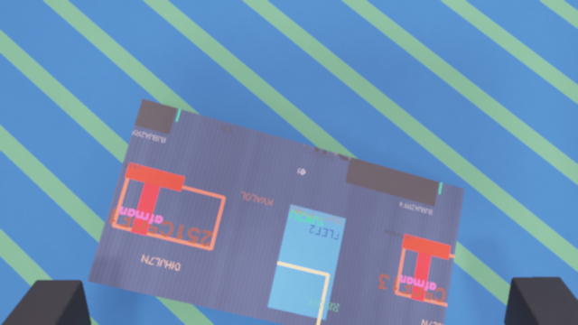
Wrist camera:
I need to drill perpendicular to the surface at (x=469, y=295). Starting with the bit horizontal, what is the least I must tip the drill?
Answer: approximately 90 deg
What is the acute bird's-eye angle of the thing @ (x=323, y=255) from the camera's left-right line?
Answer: approximately 13 deg
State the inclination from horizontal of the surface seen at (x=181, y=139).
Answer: approximately 13 deg
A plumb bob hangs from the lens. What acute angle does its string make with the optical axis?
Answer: approximately 13 deg
